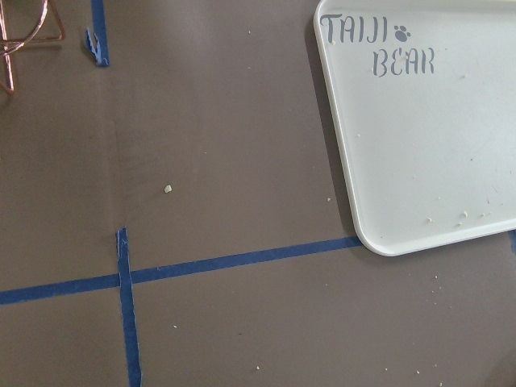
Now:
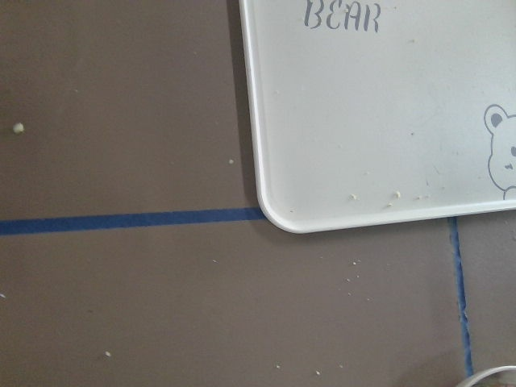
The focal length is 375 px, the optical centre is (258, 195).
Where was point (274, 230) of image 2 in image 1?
[370, 255]
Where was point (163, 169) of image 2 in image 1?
[278, 211]
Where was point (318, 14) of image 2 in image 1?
[383, 63]
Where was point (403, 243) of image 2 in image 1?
[474, 256]
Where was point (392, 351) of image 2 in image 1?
[474, 350]
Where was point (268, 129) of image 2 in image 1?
[356, 168]
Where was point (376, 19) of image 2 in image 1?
[431, 62]
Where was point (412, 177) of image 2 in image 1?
[475, 197]
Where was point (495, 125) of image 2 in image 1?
out of view
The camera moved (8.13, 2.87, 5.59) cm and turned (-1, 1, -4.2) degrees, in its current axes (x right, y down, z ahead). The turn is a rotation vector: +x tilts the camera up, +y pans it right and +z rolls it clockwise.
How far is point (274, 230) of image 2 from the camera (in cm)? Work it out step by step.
In image 1: (370, 255)
Lens distortion: small
Corrected for the turn = (370, 255) rotated by (1, -1, 4.2) degrees = (358, 256)
Shift in x = 358 - 274 = 84 px
Pixels from centre = 358 - 258 = 100 px
Depth = (focal length × move right - pixels from centre × move ahead) / shift = (375 × 8.13 - 100 × 5.59) / 84 = (3048.75 - 559) / 84 = 2489.75 / 84 = 29.6 cm
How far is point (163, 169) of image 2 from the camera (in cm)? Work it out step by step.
In image 1: (278, 211)
Lens distortion: small
Corrected for the turn = (278, 211) rotated by (1, -1, 4.2) degrees = (270, 206)
Shift in x = 270 - 163 = 107 px
Pixels from centre = 270 - 258 = 12 px
Depth = (focal length × move right - pixels from centre × move ahead) / shift = (375 × 8.13 - 12 × 5.59) / 107 = (3048.75 - 67.08) / 107 = 2981.67 / 107 = 27.9 cm
